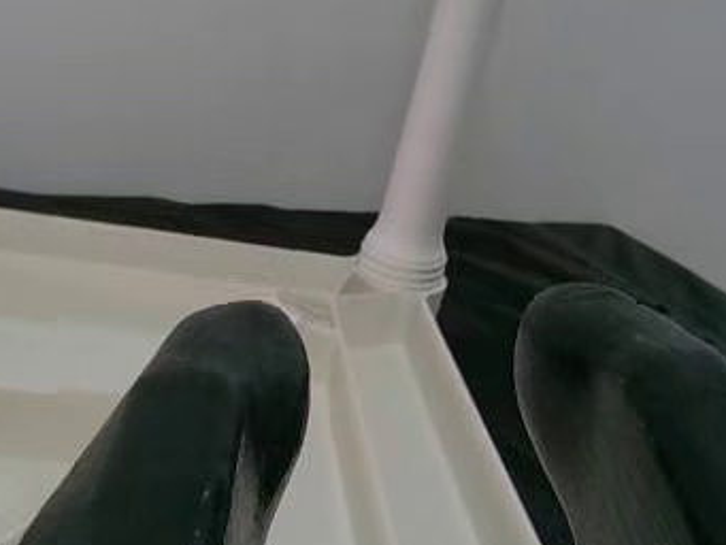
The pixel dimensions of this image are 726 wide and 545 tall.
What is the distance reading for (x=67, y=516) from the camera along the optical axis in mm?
62

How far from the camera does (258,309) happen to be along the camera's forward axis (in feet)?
0.304

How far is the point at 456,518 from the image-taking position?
0.282 meters

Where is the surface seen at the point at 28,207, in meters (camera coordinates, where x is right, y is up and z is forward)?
(-0.183, 0.036, 0.470)

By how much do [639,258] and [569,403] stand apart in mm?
591

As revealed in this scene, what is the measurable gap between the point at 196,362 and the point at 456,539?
8.42 inches

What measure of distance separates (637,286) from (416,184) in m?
0.224

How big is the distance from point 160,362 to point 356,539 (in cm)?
20.0

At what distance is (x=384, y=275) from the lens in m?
0.444

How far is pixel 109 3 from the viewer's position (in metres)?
0.464

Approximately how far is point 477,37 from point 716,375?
383 mm

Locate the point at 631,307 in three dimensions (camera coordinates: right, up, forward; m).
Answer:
(0.029, -0.004, 0.094)

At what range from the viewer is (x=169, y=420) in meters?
0.068

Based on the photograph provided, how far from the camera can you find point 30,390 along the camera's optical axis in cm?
28.2

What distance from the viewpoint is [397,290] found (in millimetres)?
426

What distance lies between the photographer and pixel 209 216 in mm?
524

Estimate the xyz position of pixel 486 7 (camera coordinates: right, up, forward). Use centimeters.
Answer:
(6.1, 13.2, 43.1)

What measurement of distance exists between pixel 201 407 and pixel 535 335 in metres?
0.043
